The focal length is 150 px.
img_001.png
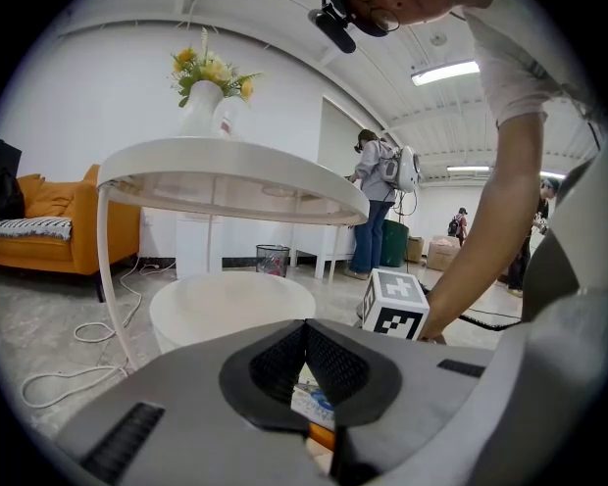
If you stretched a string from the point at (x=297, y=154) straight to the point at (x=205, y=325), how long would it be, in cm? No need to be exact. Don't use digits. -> One hundred seventy-nine centimetres.
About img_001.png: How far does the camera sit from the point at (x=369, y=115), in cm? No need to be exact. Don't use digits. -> Two hundred twenty-six centimetres.
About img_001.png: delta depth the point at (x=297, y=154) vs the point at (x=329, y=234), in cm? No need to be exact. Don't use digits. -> Twenty-seven centimetres.
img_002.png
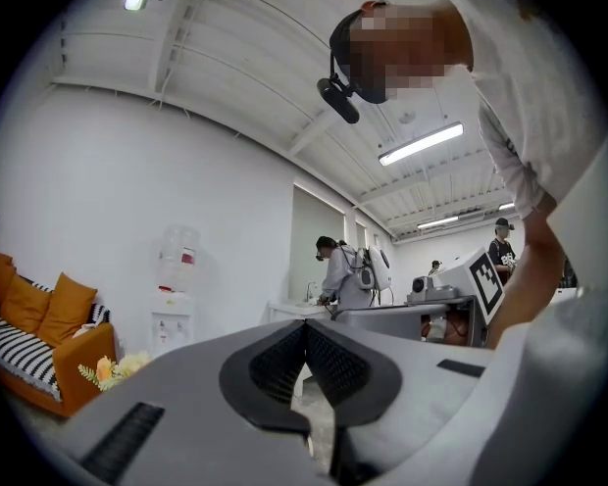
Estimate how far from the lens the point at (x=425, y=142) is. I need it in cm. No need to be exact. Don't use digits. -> One hundred thirty-one centimetres.
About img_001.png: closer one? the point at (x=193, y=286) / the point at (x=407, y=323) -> The point at (x=407, y=323).
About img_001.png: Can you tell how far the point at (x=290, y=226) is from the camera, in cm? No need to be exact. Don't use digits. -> One hundred sixty-two centimetres.
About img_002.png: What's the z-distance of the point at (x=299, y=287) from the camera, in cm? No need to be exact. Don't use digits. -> One hundred ninety centimetres.
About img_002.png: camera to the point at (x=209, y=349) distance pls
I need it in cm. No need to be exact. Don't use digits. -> Six centimetres.
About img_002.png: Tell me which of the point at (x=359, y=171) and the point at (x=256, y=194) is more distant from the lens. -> The point at (x=359, y=171).
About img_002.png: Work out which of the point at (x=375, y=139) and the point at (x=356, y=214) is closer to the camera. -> The point at (x=375, y=139).
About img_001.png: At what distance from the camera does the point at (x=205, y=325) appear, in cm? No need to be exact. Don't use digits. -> Twenty-four centimetres.
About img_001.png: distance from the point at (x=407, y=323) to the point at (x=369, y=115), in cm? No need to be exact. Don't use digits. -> Three hundred fifty-seven centimetres.
